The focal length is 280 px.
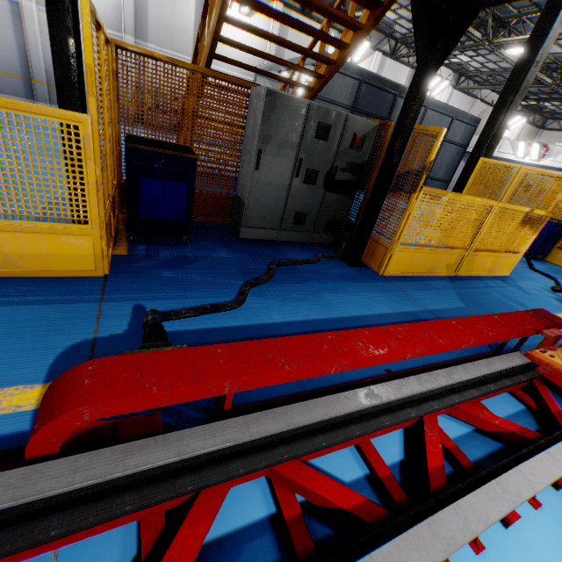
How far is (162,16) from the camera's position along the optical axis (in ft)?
49.3

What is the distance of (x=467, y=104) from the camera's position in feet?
84.0

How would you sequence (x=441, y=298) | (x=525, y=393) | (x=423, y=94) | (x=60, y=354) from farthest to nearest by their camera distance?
(x=441, y=298) → (x=423, y=94) → (x=525, y=393) → (x=60, y=354)

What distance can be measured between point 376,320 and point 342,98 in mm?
11373

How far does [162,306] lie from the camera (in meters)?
2.76

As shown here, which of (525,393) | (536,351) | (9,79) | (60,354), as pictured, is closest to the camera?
(60,354)

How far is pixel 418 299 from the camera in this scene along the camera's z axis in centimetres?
427

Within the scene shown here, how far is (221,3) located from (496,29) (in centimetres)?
1868

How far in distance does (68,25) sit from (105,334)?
2.48 m

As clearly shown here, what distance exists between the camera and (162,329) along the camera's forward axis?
1730 mm

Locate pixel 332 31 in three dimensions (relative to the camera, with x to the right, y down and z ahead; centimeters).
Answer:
(334, -1623, 1825)

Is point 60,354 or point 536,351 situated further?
point 536,351

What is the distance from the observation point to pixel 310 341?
6.01 feet

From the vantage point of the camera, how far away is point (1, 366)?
185 centimetres

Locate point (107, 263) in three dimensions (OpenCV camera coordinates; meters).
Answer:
(-1.83, -0.18, 2.96)

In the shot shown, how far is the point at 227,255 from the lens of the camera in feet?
13.5

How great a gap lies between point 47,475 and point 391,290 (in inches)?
165

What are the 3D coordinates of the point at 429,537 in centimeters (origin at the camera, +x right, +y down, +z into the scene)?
(64, 111, 121)

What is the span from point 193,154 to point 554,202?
7.10 m

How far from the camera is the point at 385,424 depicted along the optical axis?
1768mm

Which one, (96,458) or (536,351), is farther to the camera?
(536,351)

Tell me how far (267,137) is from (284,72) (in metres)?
12.7

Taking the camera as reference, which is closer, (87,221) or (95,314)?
(95,314)
